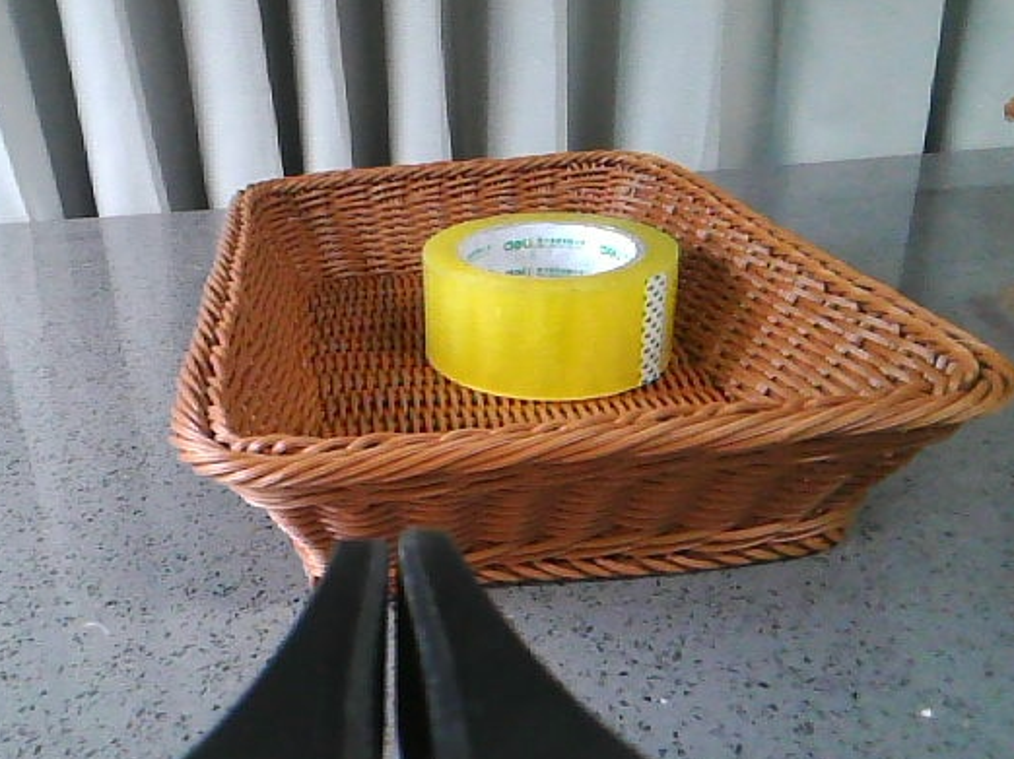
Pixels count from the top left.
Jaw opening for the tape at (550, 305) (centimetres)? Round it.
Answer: It measures about 11 centimeters.
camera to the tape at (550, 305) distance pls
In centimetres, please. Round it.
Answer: 38 centimeters or so.
